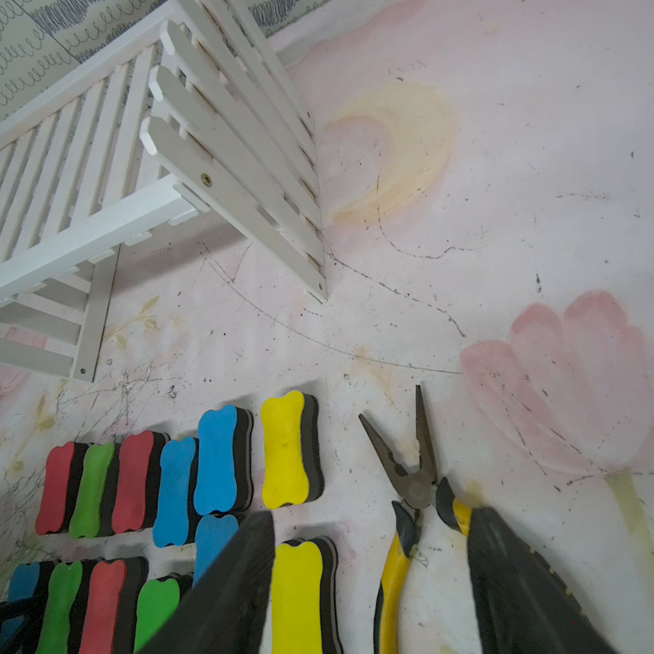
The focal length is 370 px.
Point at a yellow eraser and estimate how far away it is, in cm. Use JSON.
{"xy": [294, 484], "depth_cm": 24.2}
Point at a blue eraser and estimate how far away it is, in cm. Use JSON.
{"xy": [225, 428], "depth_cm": 28.2}
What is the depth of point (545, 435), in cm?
21.3
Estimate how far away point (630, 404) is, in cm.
20.2
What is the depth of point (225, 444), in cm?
27.6
